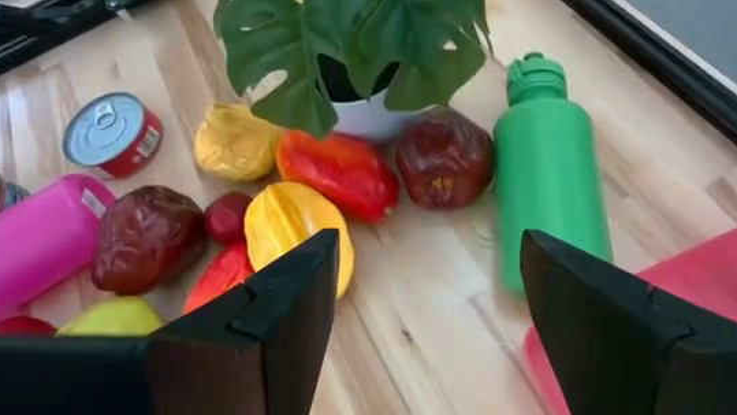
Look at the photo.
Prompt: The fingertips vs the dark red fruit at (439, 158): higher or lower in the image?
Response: lower

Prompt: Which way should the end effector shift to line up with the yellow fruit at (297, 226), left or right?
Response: left

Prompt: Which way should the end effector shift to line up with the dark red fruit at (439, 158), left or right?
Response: right

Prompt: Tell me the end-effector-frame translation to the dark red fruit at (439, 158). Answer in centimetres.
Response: right by 2.6, down by 5.0, forward by 21.1

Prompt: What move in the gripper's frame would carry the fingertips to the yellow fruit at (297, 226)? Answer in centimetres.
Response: left by 7.7, down by 9.6, forward by 19.3

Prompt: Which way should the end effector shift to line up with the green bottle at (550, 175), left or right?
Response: right

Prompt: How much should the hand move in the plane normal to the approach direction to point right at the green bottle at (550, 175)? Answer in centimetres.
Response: right by 9.9, down by 5.5

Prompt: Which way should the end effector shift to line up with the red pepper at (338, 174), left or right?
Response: left

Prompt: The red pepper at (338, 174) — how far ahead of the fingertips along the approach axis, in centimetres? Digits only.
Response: 22.8

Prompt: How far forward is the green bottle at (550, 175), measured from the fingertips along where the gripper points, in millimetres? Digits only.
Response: 188

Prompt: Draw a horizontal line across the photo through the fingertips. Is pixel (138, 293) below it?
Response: yes

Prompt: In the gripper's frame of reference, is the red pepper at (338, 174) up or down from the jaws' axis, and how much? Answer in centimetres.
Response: down by 6.9

